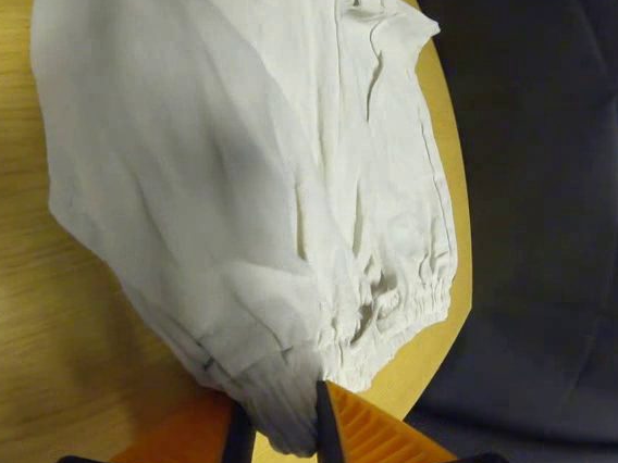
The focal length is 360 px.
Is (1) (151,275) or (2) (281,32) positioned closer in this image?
(1) (151,275)

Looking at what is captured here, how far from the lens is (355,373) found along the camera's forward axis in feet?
0.57

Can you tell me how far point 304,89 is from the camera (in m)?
0.15

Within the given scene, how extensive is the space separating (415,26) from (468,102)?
0.760ft

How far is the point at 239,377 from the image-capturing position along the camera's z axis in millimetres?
106

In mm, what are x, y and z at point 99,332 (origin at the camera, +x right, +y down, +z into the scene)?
(-61, 34, 85)

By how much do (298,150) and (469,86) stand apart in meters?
0.44

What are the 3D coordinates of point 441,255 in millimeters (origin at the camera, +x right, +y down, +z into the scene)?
(103, 21, 255)

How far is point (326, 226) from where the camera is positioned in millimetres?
154

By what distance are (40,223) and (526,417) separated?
690 millimetres

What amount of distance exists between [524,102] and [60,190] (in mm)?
506

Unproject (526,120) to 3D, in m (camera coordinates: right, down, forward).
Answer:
(0.301, -0.169, 0.385)

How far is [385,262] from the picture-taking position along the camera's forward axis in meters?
0.20

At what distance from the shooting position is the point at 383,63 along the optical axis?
9.20 inches

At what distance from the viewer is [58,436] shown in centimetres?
6.7

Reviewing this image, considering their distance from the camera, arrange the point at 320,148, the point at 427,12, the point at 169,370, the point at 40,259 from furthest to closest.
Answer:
the point at 427,12 > the point at 320,148 > the point at 169,370 > the point at 40,259

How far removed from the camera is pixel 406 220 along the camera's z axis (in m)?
0.23

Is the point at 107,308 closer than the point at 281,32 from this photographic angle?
Yes

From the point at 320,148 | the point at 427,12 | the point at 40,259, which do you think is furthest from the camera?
the point at 427,12

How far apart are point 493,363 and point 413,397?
27.3cm

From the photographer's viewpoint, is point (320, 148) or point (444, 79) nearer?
point (320, 148)

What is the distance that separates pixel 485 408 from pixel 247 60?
0.65 metres

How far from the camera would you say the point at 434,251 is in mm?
252
